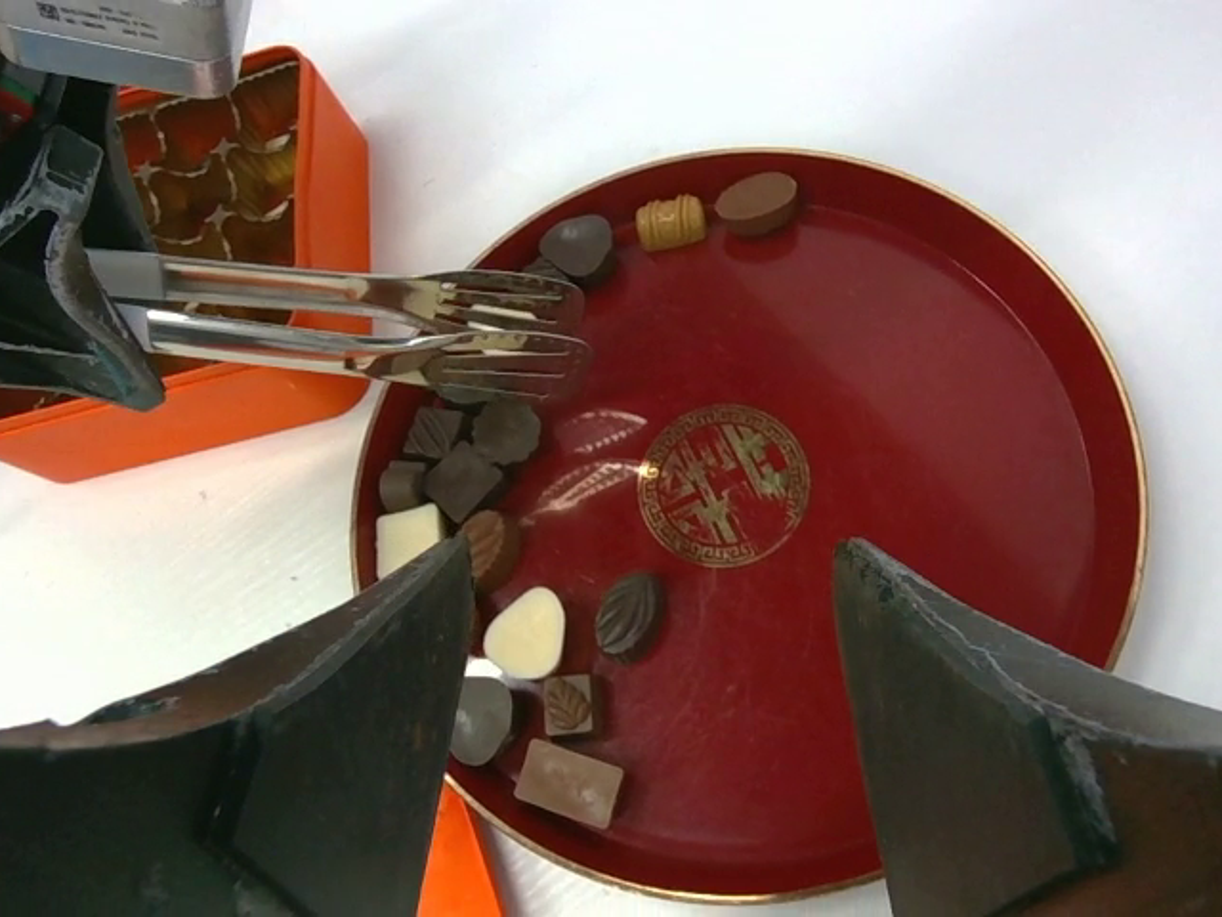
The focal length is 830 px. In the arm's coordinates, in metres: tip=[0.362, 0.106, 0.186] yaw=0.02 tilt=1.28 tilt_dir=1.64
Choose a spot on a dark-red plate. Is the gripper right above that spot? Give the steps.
Dark-red plate: pixel (944, 342)
Where the gripper would land: (730, 681)
Error right in the image ≈ 0.094 m
Error up in the image ≈ 0.133 m
Image right, in the arm's axes = (cos(yaw), sin(yaw)) = (cos(0.02), sin(0.02)) = (1.000, 0.020)
Image up, in the arm's axes = (-sin(yaw), cos(yaw)) = (-0.020, 1.000)
Move = error right * image right + error up * image up = 0.094 * (1.000, 0.020) + 0.133 * (-0.020, 1.000) = (0.091, 0.135) m
Goal = tip + move = (0.362, 0.106) + (0.091, 0.135) = (0.453, 0.241) m
Length of the move = sqrt(0.091^2 + 0.135^2) = 0.163 m
Lined up (within 0.02 m)? 0.163 >= 0.02, so no
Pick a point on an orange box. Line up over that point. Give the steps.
Orange box: pixel (331, 174)
Where the gripper would land: (730, 681)
Error right in the image ≈ -0.184 m
Error up in the image ≈ 0.241 m
Image right, in the arm's axes = (cos(yaw), sin(yaw)) = (cos(0.02), sin(0.02)) = (1.000, 0.020)
Image up, in the arm's axes = (-sin(yaw), cos(yaw)) = (-0.020, 1.000)
Move = error right * image right + error up * image up = -0.184 * (1.000, 0.020) + 0.241 * (-0.020, 1.000) = (-0.189, 0.237) m
Goal = tip + move = (0.362, 0.106) + (-0.189, 0.237) = (0.173, 0.343) m
Length of the move = sqrt((-0.189)^2 + 0.237^2) = 0.303 m
Lined up already (within 0.02 m)? 0.303 >= 0.02, so no
